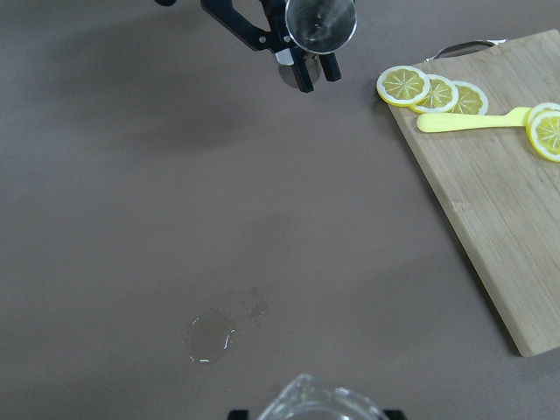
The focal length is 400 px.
Please tell me the depth of the spot at pixel <214, 340> as seen from the camera. (Unit: centimeters) Answer in JSON.
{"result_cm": 36.4}
What's the depth to the spot at pixel <192, 206>, in centimeters? Answer in JSON.
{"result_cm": 42.3}
What's the z-distance of the spot at pixel <67, 135> from the camera, in centimeters? Answer in JSON.
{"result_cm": 46.7}
Is the spot at pixel <139, 301> or the spot at pixel <24, 29> the nearer one? Answer in JSON.
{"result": "spot at pixel <139, 301>"}
Is it more than 90 centimeters from the camera to the spot at pixel <277, 153>? Answer in JSON.
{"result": false}
please estimate depth for the spot at pixel <151, 144>
(Unit: centimeters) Answer in JSON.
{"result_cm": 45.8}
